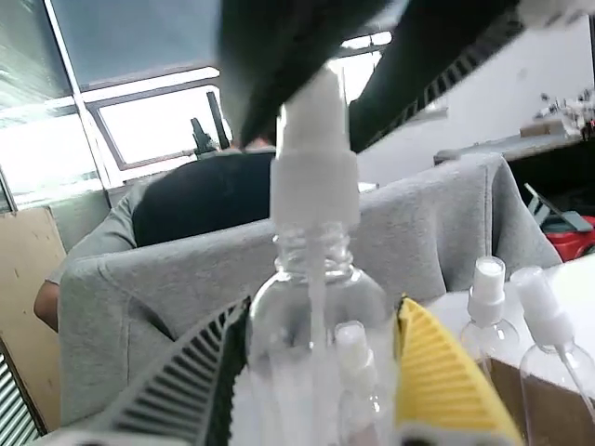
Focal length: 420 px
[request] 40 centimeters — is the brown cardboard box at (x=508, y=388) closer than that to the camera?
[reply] Yes
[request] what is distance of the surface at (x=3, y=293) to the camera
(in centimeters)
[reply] It's roughly 73.5 centimeters from the lens.
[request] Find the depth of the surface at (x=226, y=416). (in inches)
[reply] Roughly 3.4 inches from the viewpoint.
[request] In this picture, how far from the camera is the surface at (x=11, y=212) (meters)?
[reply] Its depth is about 0.824 meters.
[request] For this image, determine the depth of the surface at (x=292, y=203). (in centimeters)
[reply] Close to 10.6 centimeters.
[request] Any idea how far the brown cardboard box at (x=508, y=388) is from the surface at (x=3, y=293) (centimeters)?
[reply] Straight line: 79.9 centimeters.
